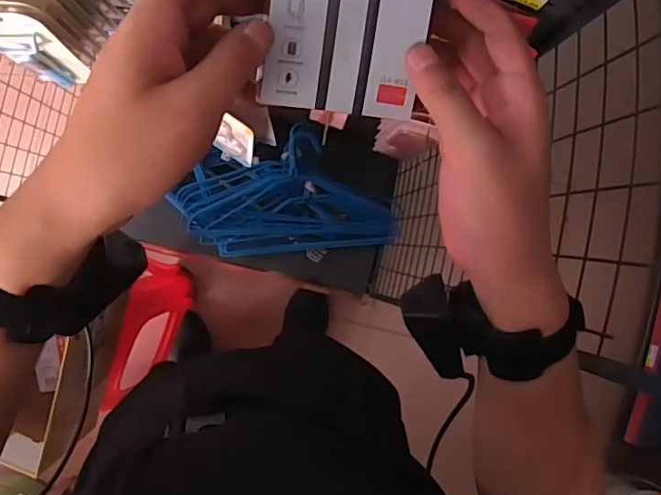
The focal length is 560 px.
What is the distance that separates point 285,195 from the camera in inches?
48.74

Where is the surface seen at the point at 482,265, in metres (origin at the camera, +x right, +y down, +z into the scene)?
(0.079, 0.008, 0.280)

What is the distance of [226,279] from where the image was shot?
4.617ft

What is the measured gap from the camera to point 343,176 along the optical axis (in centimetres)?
121.2

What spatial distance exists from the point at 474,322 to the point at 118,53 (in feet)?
0.77

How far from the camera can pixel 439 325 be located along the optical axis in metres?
0.32

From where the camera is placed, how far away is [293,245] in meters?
1.28

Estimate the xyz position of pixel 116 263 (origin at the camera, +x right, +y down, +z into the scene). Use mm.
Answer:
(-116, 8, 289)

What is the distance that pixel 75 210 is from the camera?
212 millimetres

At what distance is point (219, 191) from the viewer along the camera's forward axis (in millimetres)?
1229

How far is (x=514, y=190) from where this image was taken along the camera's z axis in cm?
25.0

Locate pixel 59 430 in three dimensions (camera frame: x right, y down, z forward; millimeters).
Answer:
(-392, 273, 720)

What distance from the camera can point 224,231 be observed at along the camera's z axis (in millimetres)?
1239
